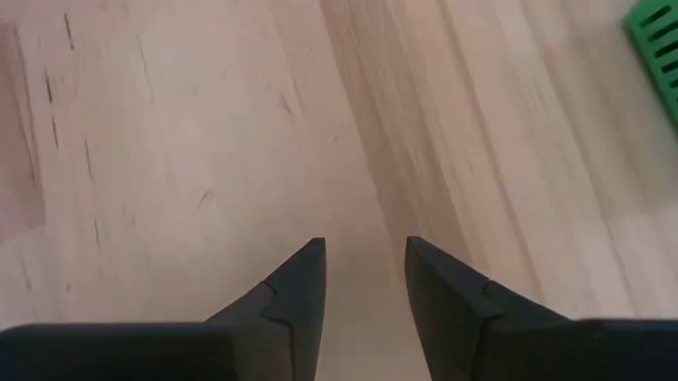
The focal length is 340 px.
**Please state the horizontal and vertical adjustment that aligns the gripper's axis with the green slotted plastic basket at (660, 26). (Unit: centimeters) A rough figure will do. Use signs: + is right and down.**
+12, -7

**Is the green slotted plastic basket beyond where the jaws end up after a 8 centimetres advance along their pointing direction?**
no

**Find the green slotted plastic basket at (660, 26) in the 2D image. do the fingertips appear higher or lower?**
lower

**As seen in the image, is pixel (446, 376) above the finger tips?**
no

